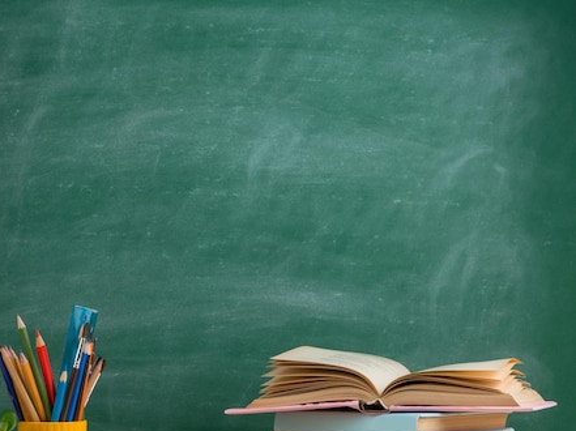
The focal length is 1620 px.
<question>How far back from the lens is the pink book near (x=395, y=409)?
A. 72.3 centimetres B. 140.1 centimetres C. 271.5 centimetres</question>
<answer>B</answer>
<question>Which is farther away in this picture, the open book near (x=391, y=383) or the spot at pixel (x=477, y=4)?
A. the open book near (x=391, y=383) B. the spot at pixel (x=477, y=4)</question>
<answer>B</answer>
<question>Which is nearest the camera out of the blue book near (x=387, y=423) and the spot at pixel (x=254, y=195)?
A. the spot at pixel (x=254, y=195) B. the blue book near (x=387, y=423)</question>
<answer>B</answer>
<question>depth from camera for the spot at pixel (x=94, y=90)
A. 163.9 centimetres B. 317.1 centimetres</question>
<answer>A</answer>
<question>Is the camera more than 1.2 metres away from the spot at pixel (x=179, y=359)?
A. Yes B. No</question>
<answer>A</answer>
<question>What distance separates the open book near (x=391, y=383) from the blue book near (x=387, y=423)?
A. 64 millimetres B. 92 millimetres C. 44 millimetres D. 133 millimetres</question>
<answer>C</answer>
